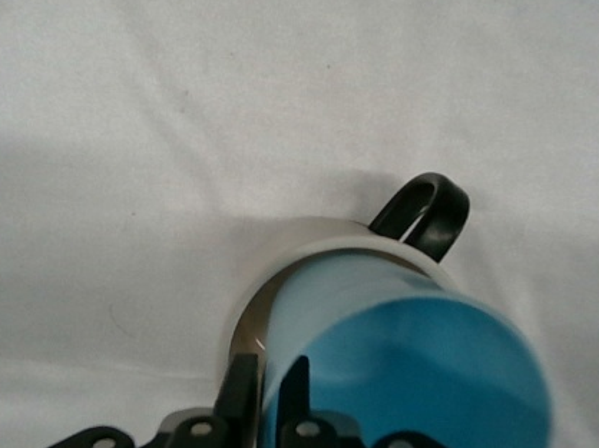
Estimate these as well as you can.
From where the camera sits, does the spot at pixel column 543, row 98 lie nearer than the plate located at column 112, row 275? not in frame
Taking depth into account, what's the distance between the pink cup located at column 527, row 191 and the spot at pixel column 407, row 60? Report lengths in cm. no pink cup visible
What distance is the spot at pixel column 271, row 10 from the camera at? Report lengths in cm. 26.0cm
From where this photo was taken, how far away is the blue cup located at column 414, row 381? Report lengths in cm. 20.0cm
